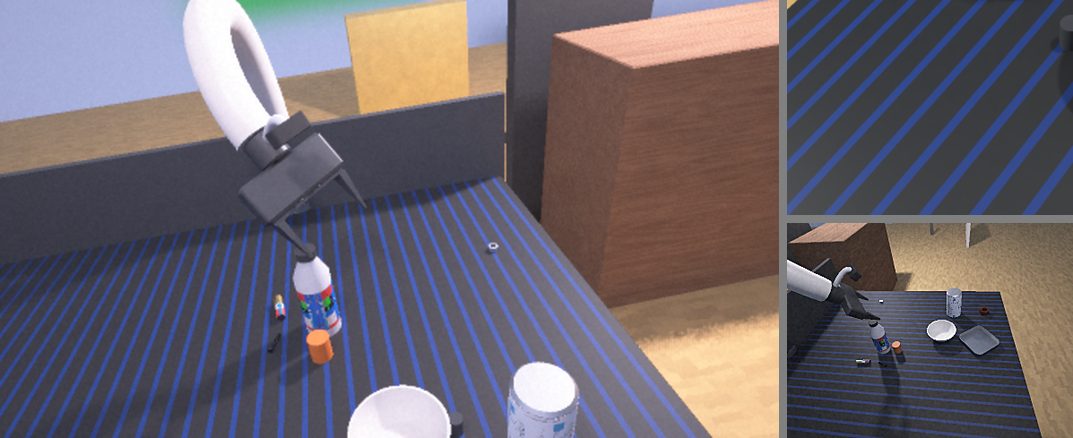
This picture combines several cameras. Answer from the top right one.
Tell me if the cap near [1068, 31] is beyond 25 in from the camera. No
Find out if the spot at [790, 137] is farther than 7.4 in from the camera Yes
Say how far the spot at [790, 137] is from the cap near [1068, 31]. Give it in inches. 9.9 in
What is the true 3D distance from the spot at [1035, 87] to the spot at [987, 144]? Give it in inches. 2.6 in
